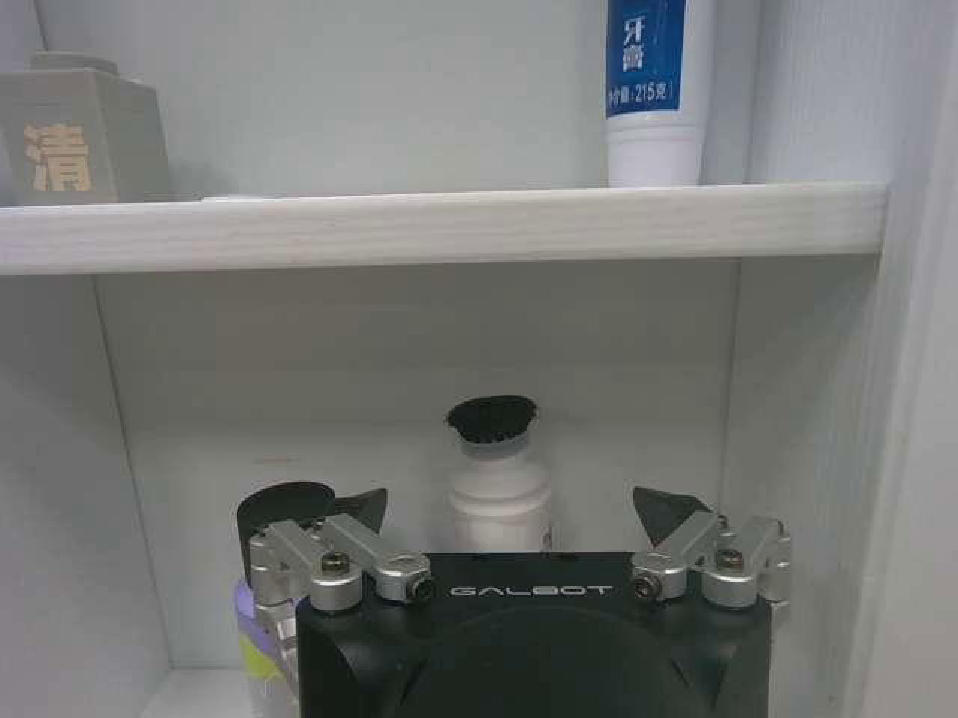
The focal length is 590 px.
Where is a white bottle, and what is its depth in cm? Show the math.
Pixel: (500, 494)
Edge pixels: (453, 476), (547, 472)
Size in pixels = √((547 − 453)² + (476 − 472)²) = 94 px
Real size ≈ 3.5 cm
Distance from the camera = focal length × real size ÷ size in pixels = 590 × 3.5 ÷ 94 = 22.0 cm
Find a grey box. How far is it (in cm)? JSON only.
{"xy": [81, 126], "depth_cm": 17.2}
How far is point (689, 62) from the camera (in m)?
0.18
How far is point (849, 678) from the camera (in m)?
0.16
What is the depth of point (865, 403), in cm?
14.6
